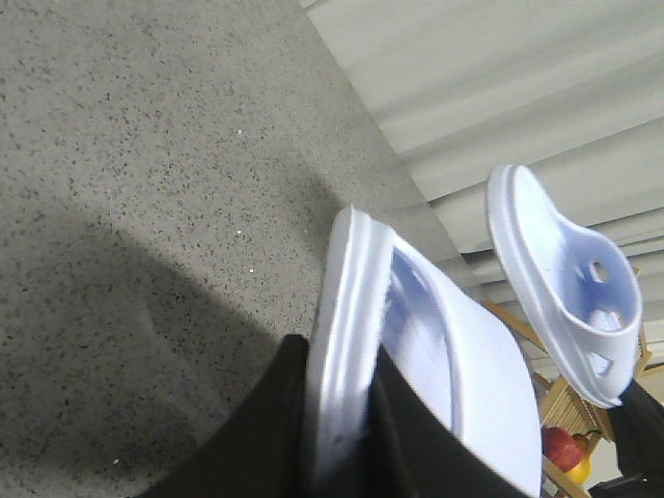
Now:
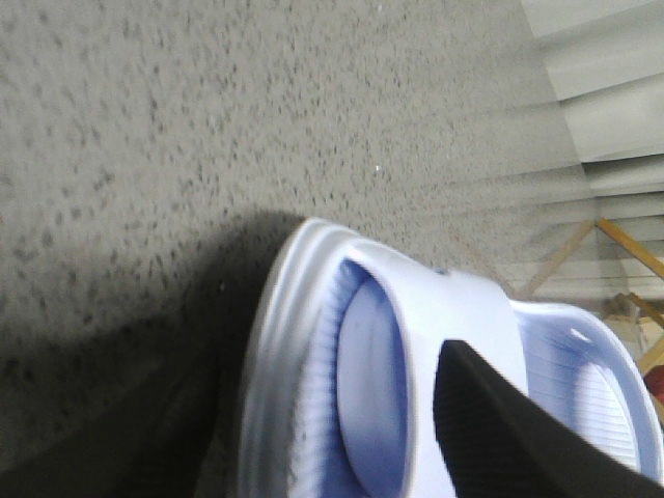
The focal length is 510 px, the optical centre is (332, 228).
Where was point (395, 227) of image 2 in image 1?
[256, 273]
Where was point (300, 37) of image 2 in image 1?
[176, 145]
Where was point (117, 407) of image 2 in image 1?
on the gripper
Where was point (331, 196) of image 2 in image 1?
[200, 244]
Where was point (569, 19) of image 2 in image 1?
[418, 139]
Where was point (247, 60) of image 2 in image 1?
[137, 157]
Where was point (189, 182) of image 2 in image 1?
[94, 222]
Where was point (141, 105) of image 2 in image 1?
[67, 177]
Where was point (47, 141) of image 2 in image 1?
[12, 191]
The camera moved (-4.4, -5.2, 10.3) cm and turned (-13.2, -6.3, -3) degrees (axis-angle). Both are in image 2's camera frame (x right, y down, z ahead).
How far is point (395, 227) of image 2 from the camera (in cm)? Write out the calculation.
Match in image 1: (256, 273)
Lens distortion: small
With the camera's turn undone = (256, 273) rotated by (13.2, 6.3, 3) degrees = (313, 152)
Disparity in x = 313 − 395 = -82 px
Pixels from centre = 313 − 332 = -19 px
Depth = (focal length × move right − pixels from centre × move ahead) / disparity = (510 × (-4.4) − (-19) × 10.3) / (-82) = (-2244 − (-195.7)) / (-82) = -2048.3 / (-82) = 25.0 cm
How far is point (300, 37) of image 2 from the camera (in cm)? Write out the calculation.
Match in image 1: (176, 145)
Lens distortion: small
With the camera's turn undone = (176, 145) rotated by (13.2, 6.3, 3) degrees = (235, 14)
Disparity in x = 235 − 300 = -65 px
Pixels from centre = 235 − 332 = -97 px
Depth = (focal length × move right − pixels from centre × move ahead) / disparity = (510 × (-4.4) − (-97) × 10.3) / (-65) = (-2244 − (-999.1)) / (-65) = -1244.9 / (-65) = 19.2 cm
